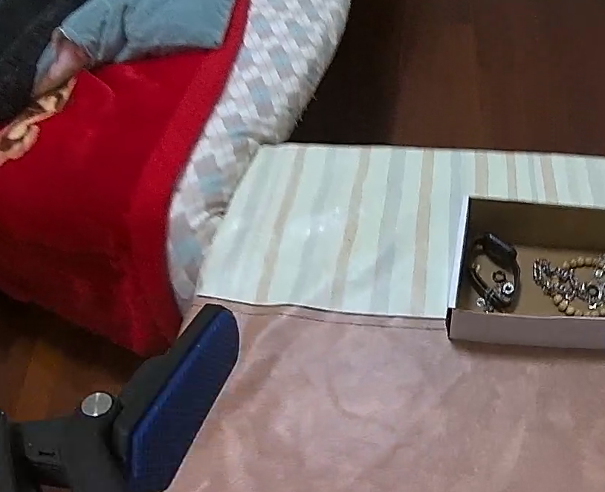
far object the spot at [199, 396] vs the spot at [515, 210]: spot at [515, 210]
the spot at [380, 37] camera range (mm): 1474
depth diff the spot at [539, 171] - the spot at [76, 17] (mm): -240
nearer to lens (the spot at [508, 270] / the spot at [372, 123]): spot at [508, 270]
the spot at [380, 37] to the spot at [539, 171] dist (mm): 1186
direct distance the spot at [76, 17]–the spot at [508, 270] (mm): 844
